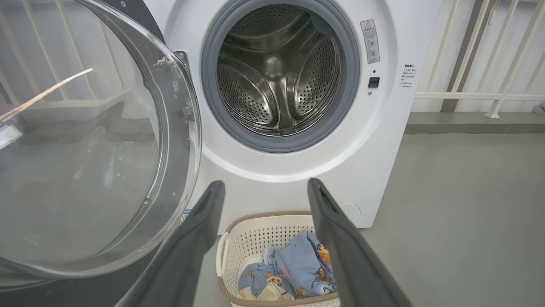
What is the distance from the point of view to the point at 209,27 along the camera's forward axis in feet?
1.236

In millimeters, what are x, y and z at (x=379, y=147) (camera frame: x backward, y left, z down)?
(-505, -259, -5)

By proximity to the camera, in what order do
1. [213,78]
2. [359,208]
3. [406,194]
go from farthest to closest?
[406,194] > [359,208] > [213,78]

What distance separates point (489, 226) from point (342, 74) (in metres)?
0.732

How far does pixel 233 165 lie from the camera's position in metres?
0.524

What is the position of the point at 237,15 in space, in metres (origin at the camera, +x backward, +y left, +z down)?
(-0.367, 0.059, -0.236)

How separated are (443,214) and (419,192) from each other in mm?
121

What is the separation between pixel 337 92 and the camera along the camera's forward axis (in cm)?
46.4

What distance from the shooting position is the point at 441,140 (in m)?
1.219

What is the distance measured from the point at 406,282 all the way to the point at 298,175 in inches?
14.86

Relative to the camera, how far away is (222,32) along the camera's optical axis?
380 mm

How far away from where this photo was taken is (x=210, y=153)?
1.638 feet

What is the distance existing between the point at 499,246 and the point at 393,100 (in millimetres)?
591

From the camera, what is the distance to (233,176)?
52.3 centimetres

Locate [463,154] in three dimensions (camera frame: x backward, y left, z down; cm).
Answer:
(-106.6, -99.8, 2.7)

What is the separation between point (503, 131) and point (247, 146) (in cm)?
171.5

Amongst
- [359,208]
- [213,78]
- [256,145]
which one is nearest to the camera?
[213,78]

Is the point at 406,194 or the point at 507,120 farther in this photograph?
the point at 507,120

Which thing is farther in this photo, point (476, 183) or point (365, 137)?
point (476, 183)

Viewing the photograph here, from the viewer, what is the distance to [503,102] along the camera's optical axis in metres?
1.281

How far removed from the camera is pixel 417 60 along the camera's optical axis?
1.348 ft

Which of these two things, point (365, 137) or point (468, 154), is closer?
point (365, 137)

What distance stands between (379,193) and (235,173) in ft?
1.285
